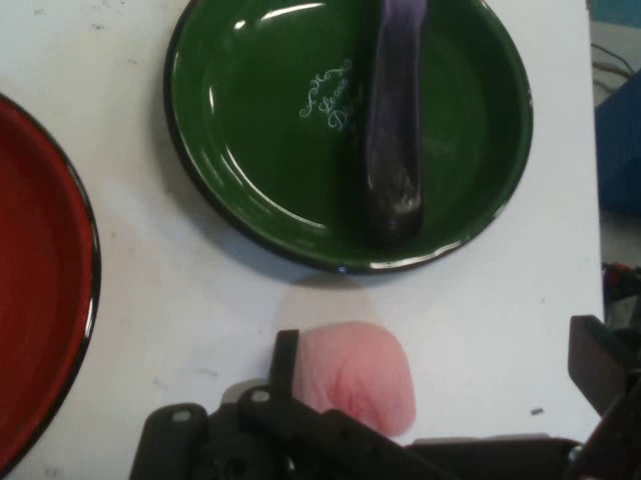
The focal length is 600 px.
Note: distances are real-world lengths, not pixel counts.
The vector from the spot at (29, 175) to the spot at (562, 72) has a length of thirty-five centimetres.
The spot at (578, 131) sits forty-two centimetres from the camera.
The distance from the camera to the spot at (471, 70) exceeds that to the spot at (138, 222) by six centimetres.
